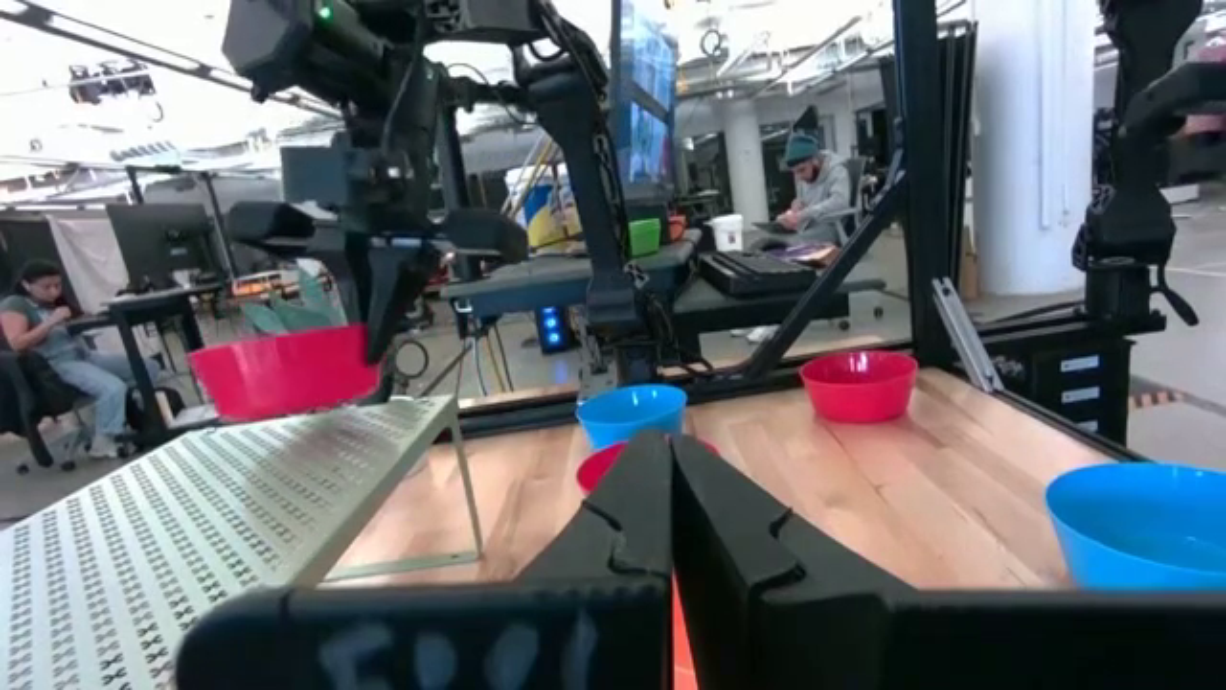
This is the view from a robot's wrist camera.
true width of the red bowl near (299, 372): 4.7 cm.
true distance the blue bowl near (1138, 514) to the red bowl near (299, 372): 56.4 cm.
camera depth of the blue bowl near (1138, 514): 42.2 cm.
